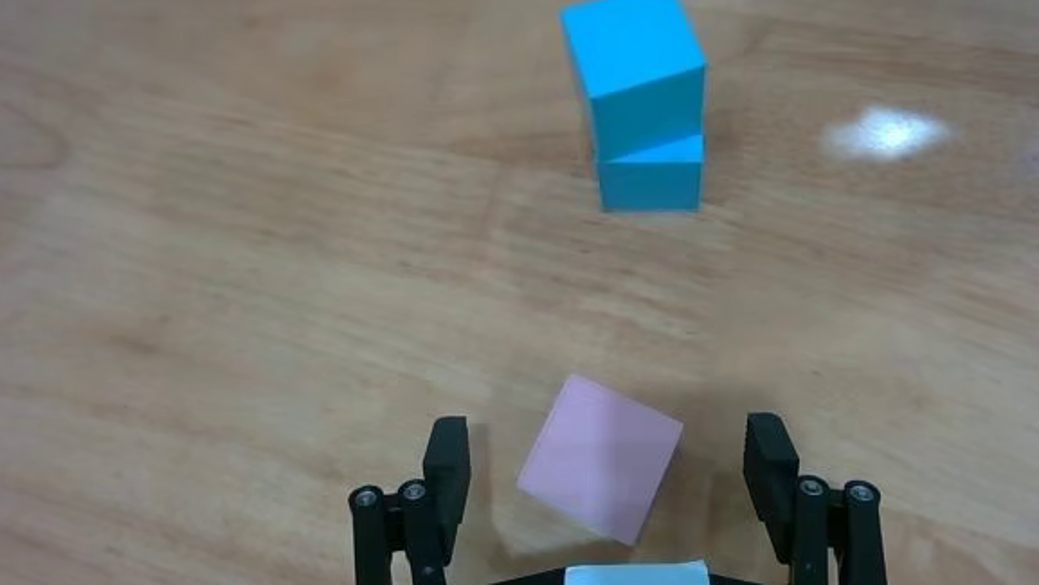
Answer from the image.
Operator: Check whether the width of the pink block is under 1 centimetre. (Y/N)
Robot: N
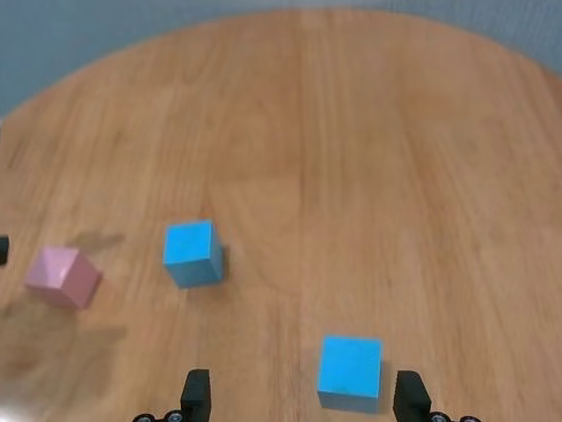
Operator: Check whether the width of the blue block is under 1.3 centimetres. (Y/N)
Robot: N
